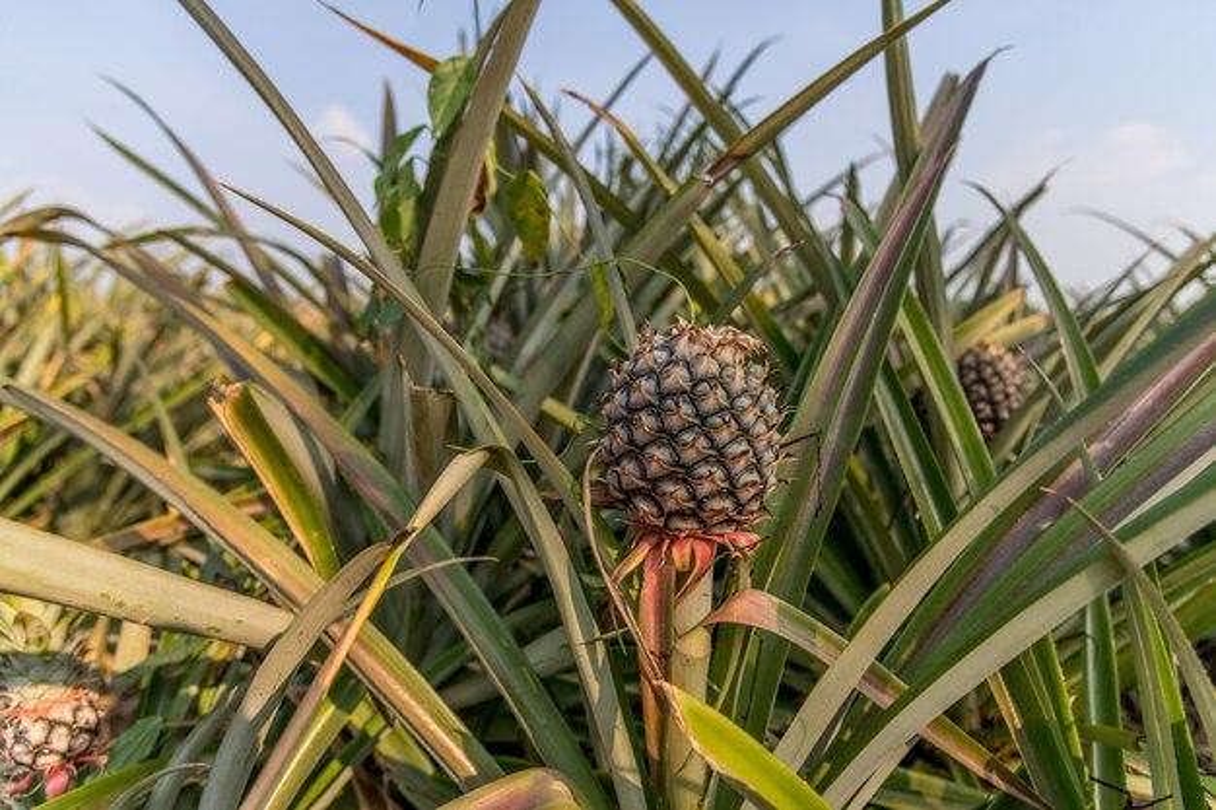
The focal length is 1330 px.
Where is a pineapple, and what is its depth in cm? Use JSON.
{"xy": [692, 441], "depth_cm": 73.6}
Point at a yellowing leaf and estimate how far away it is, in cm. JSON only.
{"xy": [529, 212], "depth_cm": 100.4}
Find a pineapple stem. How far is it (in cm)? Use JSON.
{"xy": [659, 655], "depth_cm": 79.6}
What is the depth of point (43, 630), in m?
0.925
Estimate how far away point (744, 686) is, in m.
0.852
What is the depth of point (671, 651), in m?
0.791
